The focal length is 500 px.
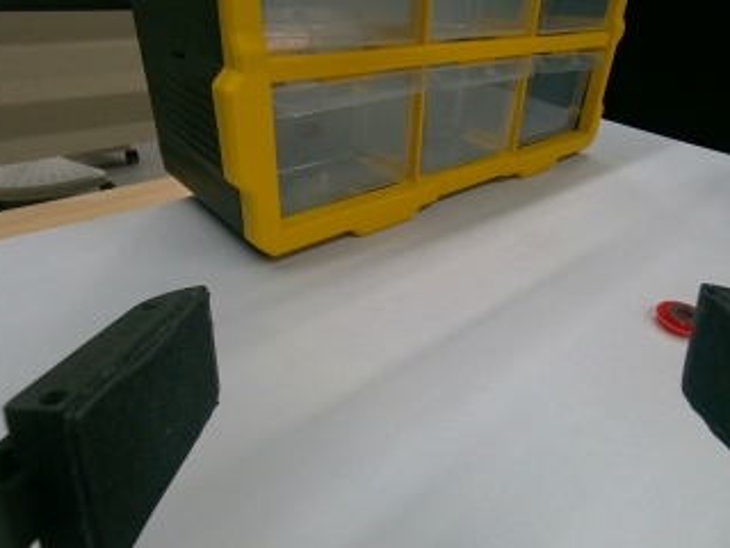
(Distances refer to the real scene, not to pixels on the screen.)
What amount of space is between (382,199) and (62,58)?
1.17 meters

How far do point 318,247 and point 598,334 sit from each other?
0.18m

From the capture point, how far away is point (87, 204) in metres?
0.42

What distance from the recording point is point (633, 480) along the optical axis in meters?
0.19

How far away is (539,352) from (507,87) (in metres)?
0.24

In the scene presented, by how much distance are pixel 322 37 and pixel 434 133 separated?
0.399 feet

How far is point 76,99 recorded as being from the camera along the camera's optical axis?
1.22 metres

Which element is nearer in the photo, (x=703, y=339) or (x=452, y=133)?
(x=703, y=339)

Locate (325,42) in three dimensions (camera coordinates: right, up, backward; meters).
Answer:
(-0.022, 0.130, -0.279)

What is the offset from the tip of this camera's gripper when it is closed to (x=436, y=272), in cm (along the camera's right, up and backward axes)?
(2.9, 0.8, -20.0)

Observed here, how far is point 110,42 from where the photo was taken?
3.987 ft

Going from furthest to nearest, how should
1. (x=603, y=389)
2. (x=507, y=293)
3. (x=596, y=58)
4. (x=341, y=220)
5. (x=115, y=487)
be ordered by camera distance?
(x=596, y=58)
(x=341, y=220)
(x=507, y=293)
(x=603, y=389)
(x=115, y=487)

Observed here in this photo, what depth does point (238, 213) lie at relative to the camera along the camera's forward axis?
0.30 m

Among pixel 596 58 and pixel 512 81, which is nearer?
pixel 512 81

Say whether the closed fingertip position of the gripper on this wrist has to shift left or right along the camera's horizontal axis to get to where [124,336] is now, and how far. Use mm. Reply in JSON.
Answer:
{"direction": "left", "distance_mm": 52}

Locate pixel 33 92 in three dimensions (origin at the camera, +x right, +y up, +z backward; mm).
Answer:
(-755, 414, -1170)

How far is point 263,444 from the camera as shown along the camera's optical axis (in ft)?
0.66

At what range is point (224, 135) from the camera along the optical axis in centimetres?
26.0

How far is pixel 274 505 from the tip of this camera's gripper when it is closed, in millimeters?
113

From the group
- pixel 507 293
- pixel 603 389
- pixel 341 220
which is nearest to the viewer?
pixel 603 389

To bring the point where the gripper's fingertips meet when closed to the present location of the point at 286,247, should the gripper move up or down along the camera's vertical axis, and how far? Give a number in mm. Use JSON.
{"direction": "up", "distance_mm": 24}

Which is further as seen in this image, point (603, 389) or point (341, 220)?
point (341, 220)

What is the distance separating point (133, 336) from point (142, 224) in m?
0.31

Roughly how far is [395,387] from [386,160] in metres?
0.18

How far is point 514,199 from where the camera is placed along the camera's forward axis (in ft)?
1.35

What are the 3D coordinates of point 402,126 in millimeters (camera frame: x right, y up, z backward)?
(27, 103, -346)

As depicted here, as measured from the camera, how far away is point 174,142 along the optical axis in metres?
0.34
